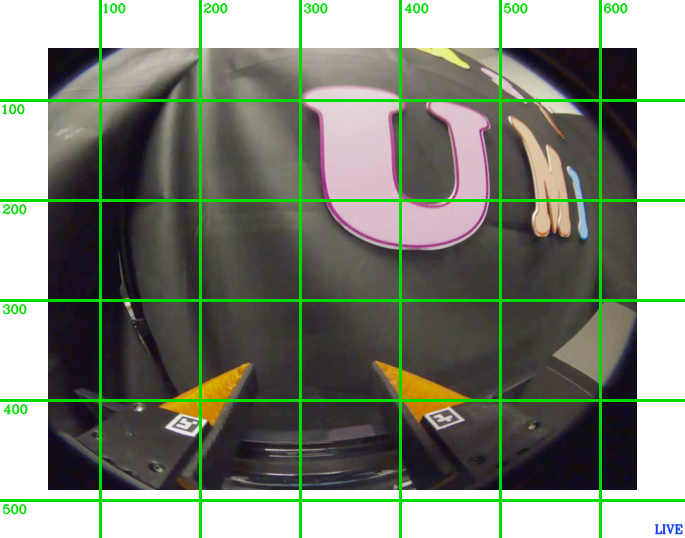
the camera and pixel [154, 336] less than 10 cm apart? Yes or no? No.
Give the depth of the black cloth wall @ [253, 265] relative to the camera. Roughly 30.4 cm.
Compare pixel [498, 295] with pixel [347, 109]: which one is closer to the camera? The nearer one is pixel [347, 109].
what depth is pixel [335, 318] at Depth: 33.8 cm.
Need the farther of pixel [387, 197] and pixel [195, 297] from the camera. Pixel [387, 197], it's more distant.
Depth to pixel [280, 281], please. Maybe 31.6 cm.
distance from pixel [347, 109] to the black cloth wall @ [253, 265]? Looks like 30.3 cm.
